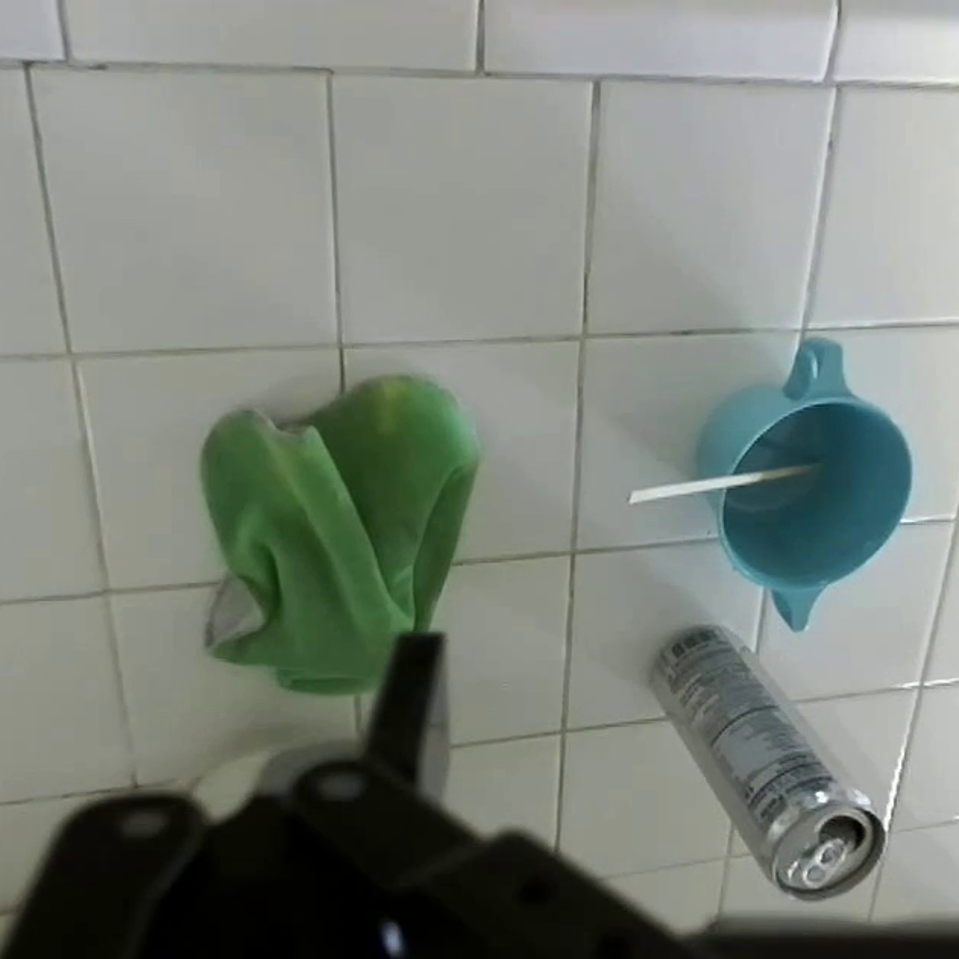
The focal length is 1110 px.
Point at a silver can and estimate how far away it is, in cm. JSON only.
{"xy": [768, 759], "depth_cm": 50.5}
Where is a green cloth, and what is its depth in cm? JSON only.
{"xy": [339, 548], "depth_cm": 49.3}
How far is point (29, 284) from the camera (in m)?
0.446
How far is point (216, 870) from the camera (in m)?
0.110
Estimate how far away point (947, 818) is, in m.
0.725
